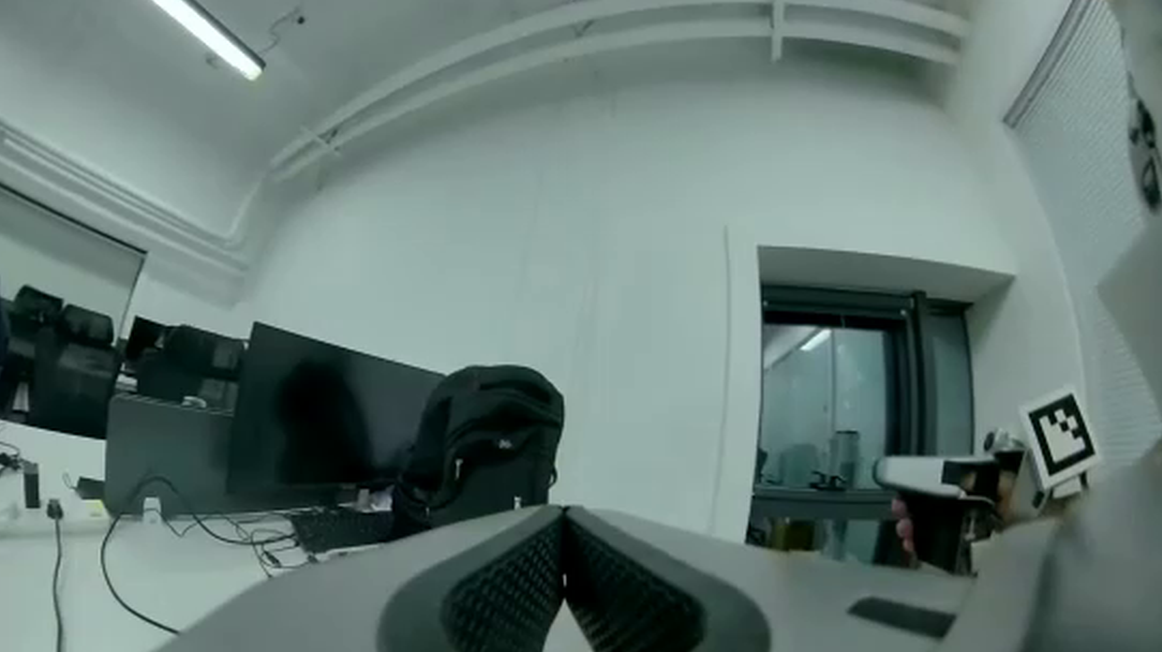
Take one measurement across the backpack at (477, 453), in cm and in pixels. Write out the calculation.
Physical span ≈ 29.9 cm
Opposite edges: (408, 453), (554, 453)
Span in pixels = 554 − 408 = 146 px
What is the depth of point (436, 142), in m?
1.876
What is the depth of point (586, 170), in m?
1.355
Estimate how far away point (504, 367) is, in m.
0.619
